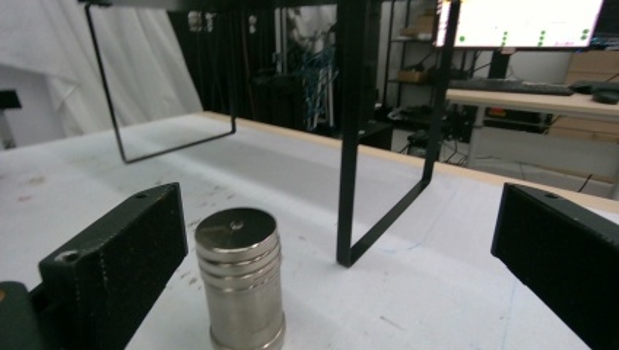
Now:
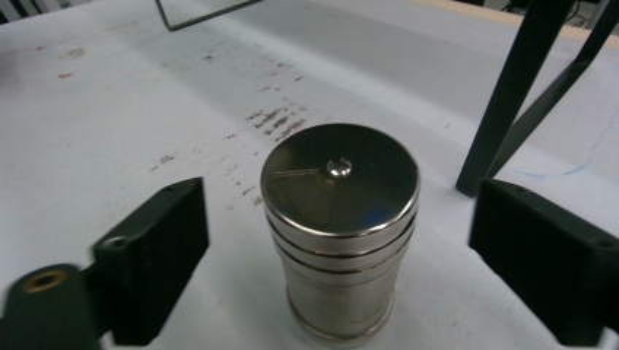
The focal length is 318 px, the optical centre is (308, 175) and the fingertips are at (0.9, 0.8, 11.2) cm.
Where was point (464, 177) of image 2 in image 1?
[339, 252]
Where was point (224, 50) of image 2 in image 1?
[171, 177]
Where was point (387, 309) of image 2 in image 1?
[279, 331]
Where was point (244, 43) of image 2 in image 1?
[189, 172]
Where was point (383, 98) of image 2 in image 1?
[292, 208]
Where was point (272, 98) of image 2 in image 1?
[208, 211]
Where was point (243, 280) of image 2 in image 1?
[177, 336]
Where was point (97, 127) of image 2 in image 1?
[54, 237]
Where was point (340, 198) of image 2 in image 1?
[235, 236]
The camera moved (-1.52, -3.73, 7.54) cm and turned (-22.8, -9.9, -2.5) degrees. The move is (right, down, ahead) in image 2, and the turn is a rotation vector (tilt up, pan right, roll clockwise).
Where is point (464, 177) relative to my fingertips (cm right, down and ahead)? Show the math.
Same point in image 1: (339, 252)
Lens distortion: small
With the camera's turn undone = (339, 252) rotated by (22.8, 9.9, 2.5) degrees = (395, 126)
Disparity in x = 395 − 464 = -69 px
Pixels from centre = 395 − 308 = 87 px
Depth = (focal length × move right − pixels from centre × move ahead) / disparity = (318 × (-1.52) − 87 × 7.54) / (-69) = (-483.36 − 655.98) / (-69) = -1139.34 / (-69) = 16.5 cm
Right of the camera = (x − centre x) × depth / focal length = (464 − 308) × 16.5 / 318 = 8.1 cm
Down from the camera = (y − centre y) × depth / focal length = (177 − 175) × 16.5 / 318 = 0.1 cm
From the fingertips = (right, down, depth) − fingertips = (8.1, 0.1, 16.5) − (0.9, 0.8, 11.2) = (7.2, -0.7, 5.3) cm
Between the fingers? no
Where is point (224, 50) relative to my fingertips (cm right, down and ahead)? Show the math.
Same point in image 1: (171, 177)
Lens distortion: small
With the camera's turn undone = (171, 177) rotated by (22.8, 9.9, 2.5) degrees = (227, 42)
Disparity in y = 42 − 50 = -8 px, too small to triangulate
Estimated depth ≈ 31.7 cm
Right of the camera = (x − centre x) × depth / focal length = (224 − 308) × 31.7 / 318 = -8.4 cm
Down from the camera = (y − centre y) × depth / focal length = (50 − 175) × 31.7 / 318 = -12.5 cm
From the fingertips = (right, down, depth) − fingertips = (-8.4, -12.5, 31.7) − (0.9, 0.8, 11.2) = (-9.3, -13.3, 20.5) cm
Between the fingers? no
